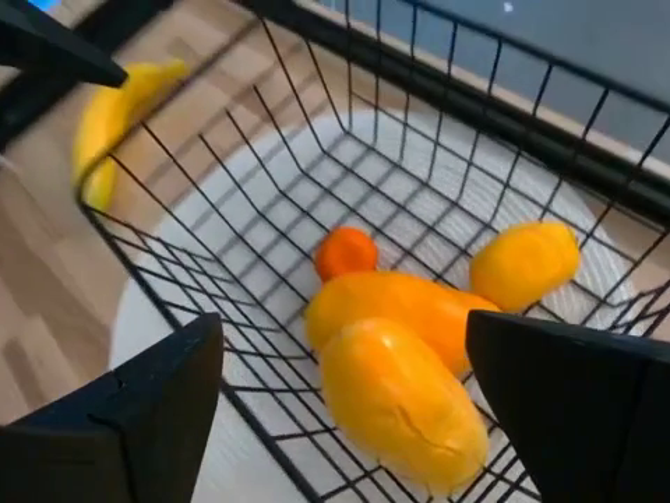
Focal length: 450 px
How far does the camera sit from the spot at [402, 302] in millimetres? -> 261 mm
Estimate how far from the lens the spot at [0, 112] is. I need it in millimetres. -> 499 mm
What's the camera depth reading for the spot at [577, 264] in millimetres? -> 278 mm
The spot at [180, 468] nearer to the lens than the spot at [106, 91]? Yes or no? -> yes
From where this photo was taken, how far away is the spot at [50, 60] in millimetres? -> 183 mm
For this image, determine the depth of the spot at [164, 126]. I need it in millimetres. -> 453 mm
